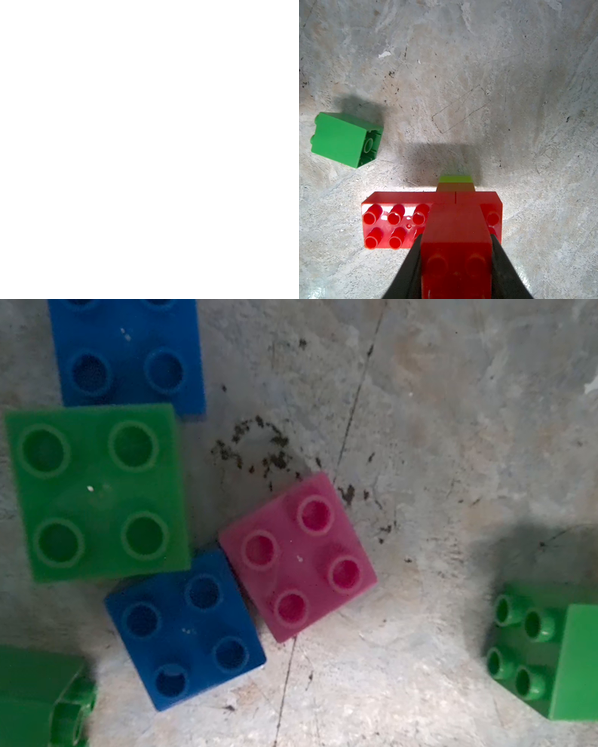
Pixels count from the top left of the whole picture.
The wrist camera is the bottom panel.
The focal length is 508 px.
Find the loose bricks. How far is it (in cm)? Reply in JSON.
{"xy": [103, 492], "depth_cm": 10.2}
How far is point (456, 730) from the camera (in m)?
0.178
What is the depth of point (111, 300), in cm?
11.4
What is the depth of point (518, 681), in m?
0.152
